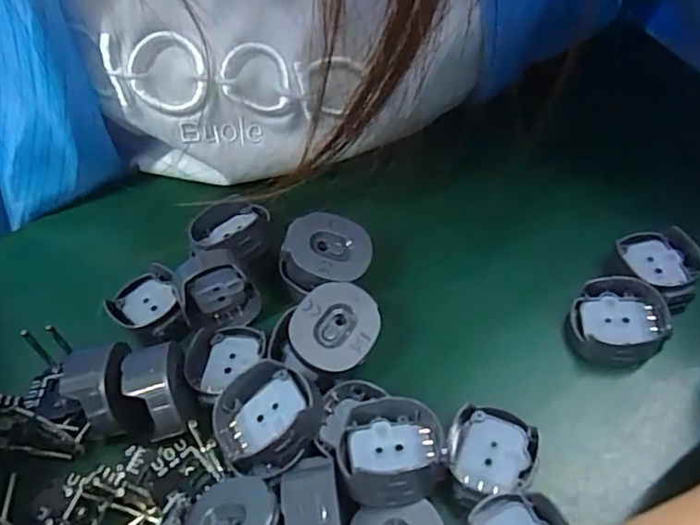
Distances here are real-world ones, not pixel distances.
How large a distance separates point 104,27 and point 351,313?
0.406 ft

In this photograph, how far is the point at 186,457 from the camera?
179 mm

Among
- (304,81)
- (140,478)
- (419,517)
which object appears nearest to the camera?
(419,517)

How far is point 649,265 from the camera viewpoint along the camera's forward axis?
0.197 metres

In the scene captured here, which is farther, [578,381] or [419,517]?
[578,381]

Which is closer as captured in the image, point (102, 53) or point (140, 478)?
point (140, 478)

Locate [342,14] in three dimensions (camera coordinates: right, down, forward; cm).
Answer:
(-0.2, -6.9, 16.8)

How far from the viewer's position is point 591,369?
18.6cm

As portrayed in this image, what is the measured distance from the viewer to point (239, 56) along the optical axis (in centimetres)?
20.6

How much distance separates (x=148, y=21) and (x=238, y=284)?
9.2 centimetres

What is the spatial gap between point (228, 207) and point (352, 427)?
97mm

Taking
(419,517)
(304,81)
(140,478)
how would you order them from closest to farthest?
(419,517)
(140,478)
(304,81)

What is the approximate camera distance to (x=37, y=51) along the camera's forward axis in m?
0.195

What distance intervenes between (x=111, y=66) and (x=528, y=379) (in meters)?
0.175

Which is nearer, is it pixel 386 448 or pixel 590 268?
pixel 386 448

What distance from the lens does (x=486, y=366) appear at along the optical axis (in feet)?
0.629

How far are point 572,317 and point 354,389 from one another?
74 mm

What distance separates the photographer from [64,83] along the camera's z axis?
20.6 centimetres

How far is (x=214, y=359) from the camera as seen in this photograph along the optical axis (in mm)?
196

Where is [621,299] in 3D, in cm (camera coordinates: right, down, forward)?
(8.8, 1.2, 19.0)

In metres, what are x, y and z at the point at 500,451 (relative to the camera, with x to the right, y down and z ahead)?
(0.042, 0.053, 0.166)

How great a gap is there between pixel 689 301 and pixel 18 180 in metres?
0.249

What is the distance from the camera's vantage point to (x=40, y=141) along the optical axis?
227mm
